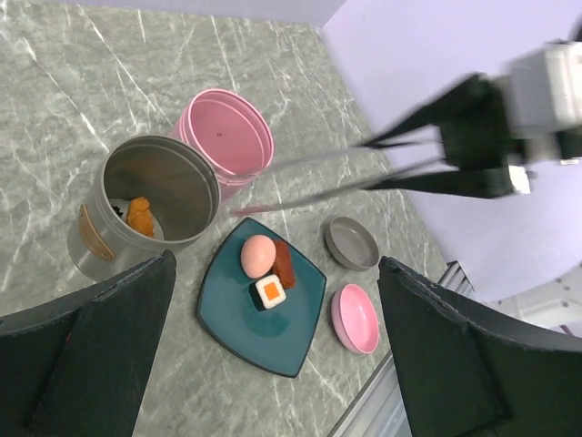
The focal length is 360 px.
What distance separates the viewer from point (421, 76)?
32.64 inches

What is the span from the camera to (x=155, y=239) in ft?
0.932

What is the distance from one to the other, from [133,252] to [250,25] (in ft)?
1.989

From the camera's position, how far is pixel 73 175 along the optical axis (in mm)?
411

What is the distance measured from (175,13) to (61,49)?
229 millimetres

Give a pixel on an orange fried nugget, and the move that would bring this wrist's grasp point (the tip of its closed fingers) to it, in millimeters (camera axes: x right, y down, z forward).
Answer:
(141, 217), offset (-157, -22, 240)

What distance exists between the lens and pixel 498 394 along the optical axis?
0.207ft

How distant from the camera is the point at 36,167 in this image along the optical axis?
0.390 meters

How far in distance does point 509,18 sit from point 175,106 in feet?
2.185

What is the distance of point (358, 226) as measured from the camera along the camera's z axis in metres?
0.683

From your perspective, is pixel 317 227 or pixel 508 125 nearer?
pixel 508 125

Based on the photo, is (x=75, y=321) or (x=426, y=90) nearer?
(x=75, y=321)

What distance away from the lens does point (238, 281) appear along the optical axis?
48.2cm

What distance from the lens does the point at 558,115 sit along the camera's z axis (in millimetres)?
168

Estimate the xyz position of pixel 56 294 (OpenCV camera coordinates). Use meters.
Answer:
(-0.238, 0.075, 0.360)

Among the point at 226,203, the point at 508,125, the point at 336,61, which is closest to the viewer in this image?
the point at 508,125

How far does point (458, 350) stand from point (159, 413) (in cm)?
39.3

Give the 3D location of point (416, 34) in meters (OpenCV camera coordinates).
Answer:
(0.290, -0.426, 0.806)
